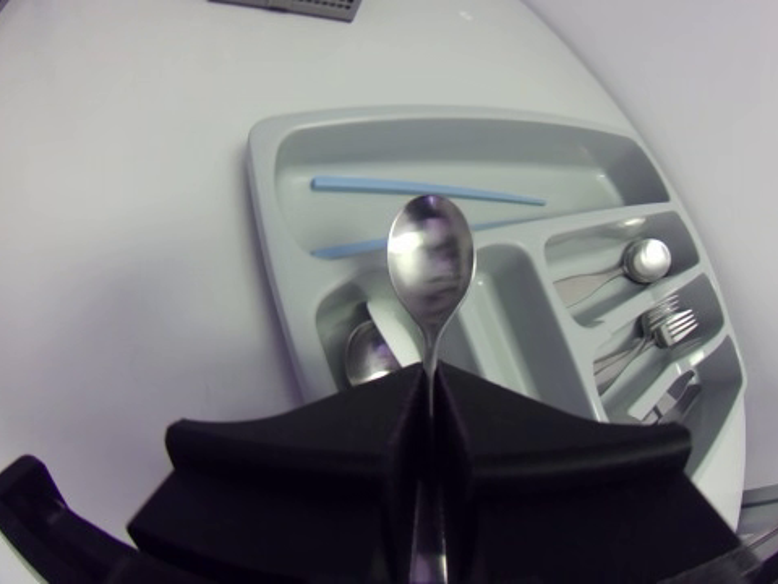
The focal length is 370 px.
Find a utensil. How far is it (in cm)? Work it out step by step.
Location: (371, 362)
Edge pixels: (343, 364), (384, 343)
Span in the image = √((384 − 343)² + (364 − 343)²) = 46 px
Physical span ≈ 1.8 cm
Distance from the camera = focal length × physical span ÷ span in the image = 370 × 1.8 ÷ 46 = 14.5 cm
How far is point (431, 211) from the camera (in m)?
0.105
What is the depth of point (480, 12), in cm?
42.8
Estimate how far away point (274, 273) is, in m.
0.131
